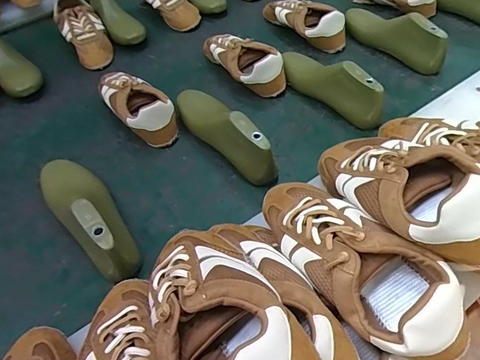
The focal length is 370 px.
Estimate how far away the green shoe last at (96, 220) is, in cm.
52.3
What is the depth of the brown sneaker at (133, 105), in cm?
68.4
